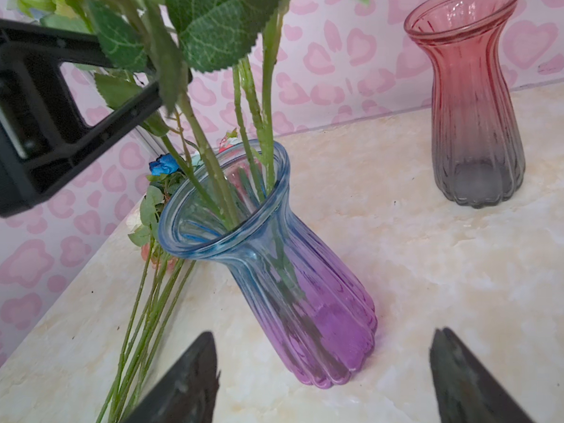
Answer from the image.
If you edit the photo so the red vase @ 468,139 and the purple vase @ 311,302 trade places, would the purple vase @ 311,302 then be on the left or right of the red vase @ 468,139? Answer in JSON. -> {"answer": "right"}
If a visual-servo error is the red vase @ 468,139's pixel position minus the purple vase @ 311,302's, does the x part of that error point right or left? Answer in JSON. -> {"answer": "right"}
